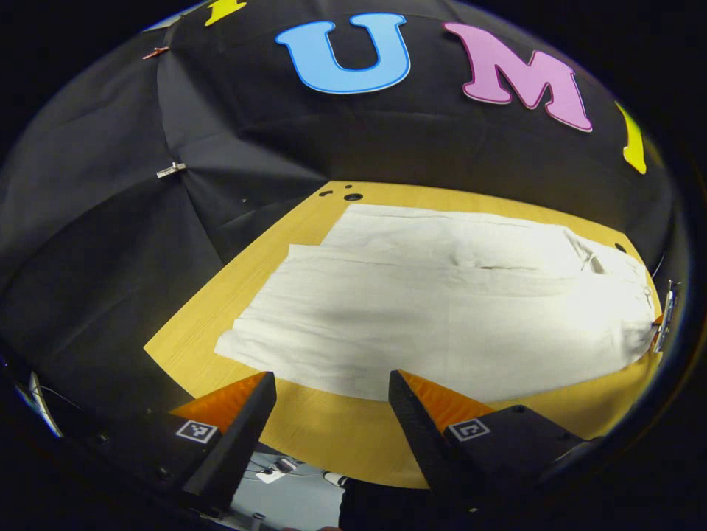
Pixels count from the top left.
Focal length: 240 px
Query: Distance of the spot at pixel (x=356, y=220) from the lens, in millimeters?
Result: About 530mm from the camera.
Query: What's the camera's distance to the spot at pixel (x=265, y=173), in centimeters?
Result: About 71cm from the camera.
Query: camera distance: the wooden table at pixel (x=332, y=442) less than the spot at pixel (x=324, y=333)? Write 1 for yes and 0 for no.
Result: 1
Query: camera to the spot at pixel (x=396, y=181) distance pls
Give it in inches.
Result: About 27in.
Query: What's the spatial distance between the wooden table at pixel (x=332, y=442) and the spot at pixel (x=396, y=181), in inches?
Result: Close to 29in.
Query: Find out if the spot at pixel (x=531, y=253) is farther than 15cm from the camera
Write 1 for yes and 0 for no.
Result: 1
